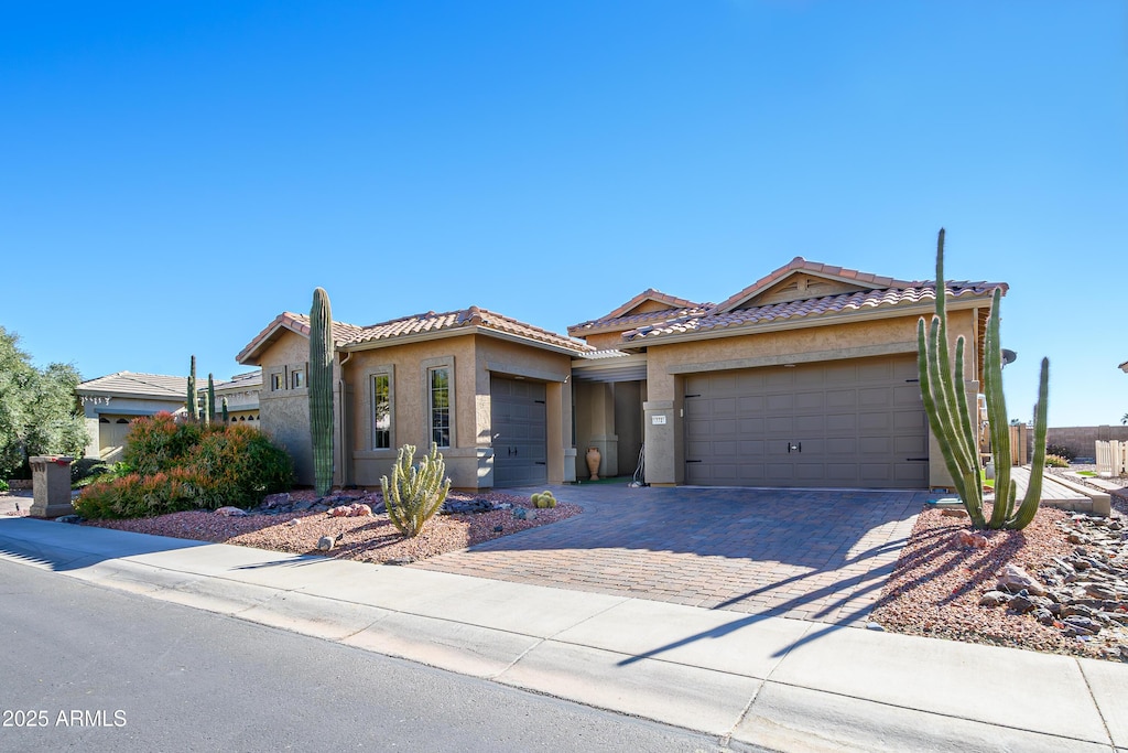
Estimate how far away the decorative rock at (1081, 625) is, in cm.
518.8
